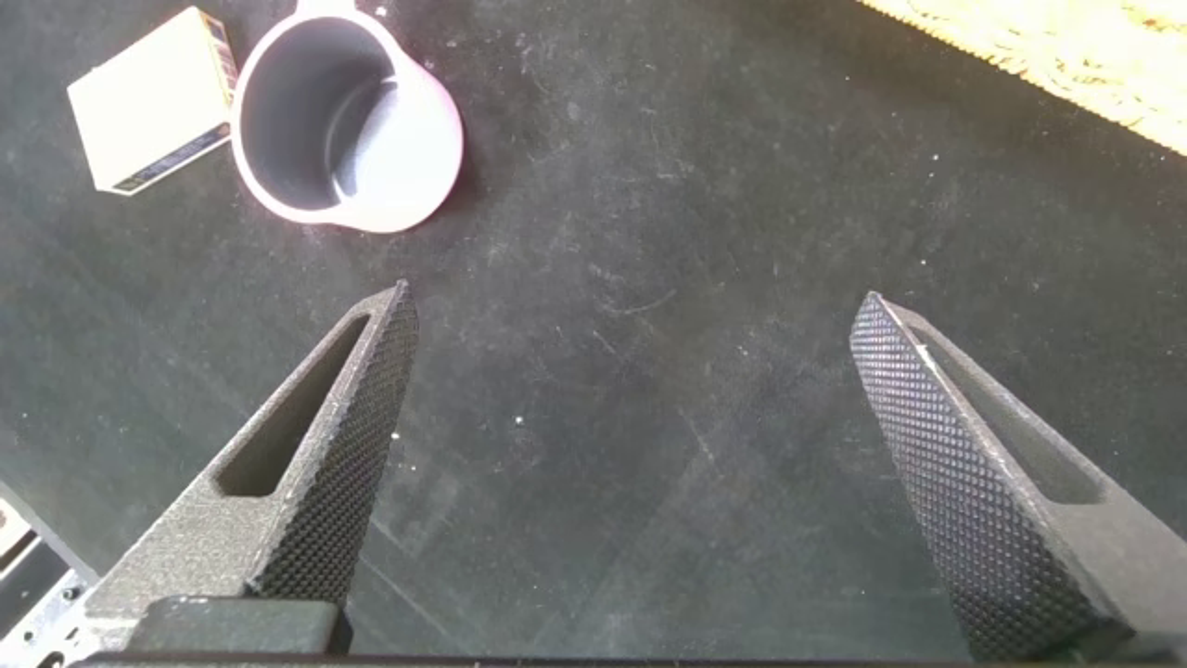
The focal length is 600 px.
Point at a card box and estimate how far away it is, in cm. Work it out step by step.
Position in the image: (153, 99)
Endpoints: (126, 48), (189, 162)
Span in pixels = √((189 − 126)² + (162 − 48)²) = 130 px
True span ≈ 6.7 cm
Distance = focal length × true span / span in pixels = 600 × 6.7 / 130 = 30.9 cm
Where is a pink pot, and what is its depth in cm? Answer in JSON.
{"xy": [349, 128], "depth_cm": 30.3}
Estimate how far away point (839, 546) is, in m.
0.244
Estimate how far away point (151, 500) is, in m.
0.345
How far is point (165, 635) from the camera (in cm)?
6.3
